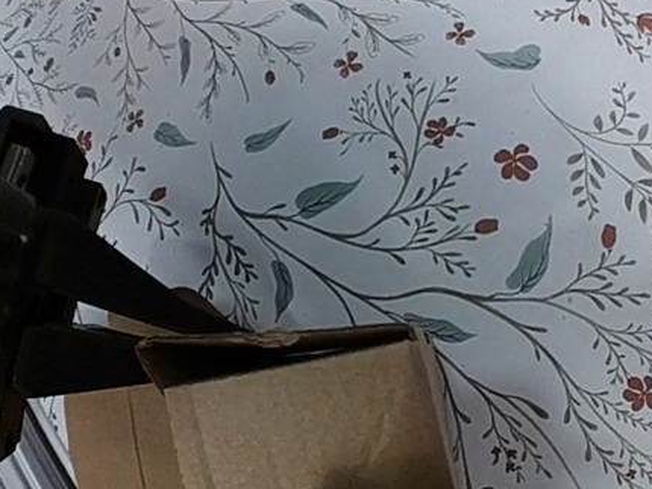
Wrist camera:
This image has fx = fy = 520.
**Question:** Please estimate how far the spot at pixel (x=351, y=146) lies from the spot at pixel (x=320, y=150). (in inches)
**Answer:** 0.6 inches

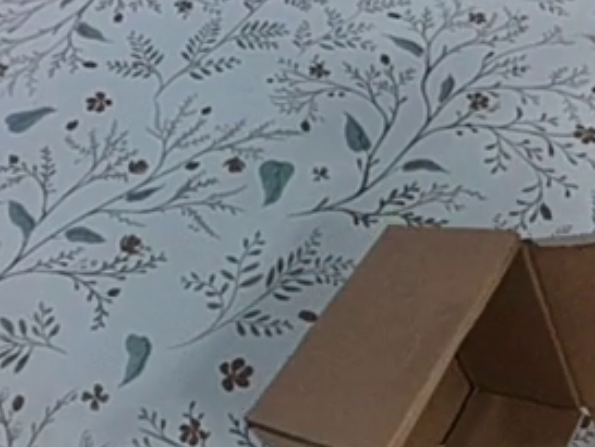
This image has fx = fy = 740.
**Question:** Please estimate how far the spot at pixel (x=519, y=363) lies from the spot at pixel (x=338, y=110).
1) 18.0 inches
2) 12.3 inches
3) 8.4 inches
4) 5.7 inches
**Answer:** 3) 8.4 inches

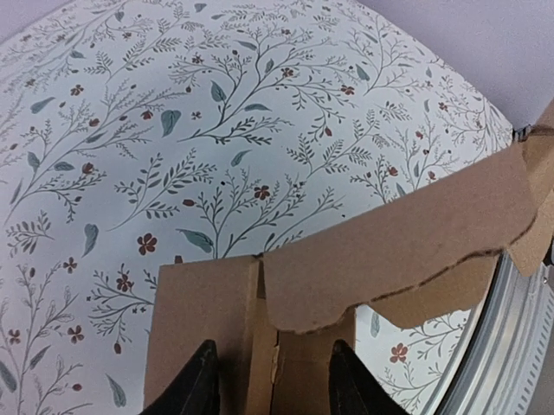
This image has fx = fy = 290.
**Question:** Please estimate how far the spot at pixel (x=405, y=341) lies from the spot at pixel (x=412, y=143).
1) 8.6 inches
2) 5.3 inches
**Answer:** 1) 8.6 inches

